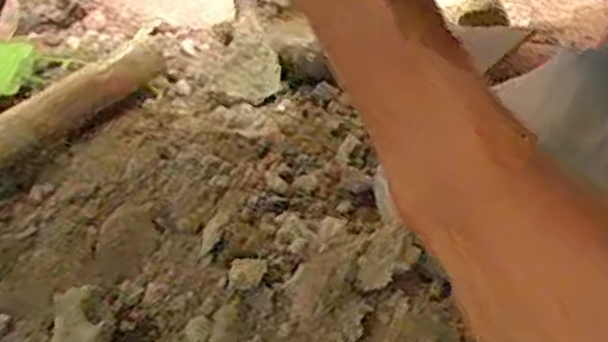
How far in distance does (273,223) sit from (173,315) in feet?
0.231

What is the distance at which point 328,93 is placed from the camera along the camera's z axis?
1.745 ft

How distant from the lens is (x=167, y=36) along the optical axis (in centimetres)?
59.7

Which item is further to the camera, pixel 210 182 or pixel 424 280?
pixel 210 182

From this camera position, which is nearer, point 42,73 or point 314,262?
point 314,262

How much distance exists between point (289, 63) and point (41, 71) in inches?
6.74

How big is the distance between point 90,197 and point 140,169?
33 millimetres

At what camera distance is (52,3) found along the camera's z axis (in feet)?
2.108

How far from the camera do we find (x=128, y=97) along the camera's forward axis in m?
0.522

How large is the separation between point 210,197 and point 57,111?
13.1 cm

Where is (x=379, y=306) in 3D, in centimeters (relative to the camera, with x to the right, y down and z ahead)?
(3.7, 6.6, 35.4)

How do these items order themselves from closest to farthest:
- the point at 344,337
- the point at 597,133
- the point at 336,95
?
the point at 344,337, the point at 597,133, the point at 336,95

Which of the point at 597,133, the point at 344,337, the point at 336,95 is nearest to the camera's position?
the point at 344,337

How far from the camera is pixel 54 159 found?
18.53 inches

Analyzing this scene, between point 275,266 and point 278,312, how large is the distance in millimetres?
26

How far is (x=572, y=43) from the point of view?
2.053ft

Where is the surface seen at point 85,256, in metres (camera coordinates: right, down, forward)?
(-0.116, 0.047, 0.408)

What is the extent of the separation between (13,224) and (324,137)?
0.628 ft

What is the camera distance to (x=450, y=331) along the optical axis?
0.346 meters

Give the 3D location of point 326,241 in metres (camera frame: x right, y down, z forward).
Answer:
(0.012, 0.037, 0.387)

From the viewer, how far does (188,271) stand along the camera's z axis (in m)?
0.388

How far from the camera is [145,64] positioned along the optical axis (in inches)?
21.56

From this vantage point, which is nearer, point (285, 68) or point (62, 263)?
point (62, 263)
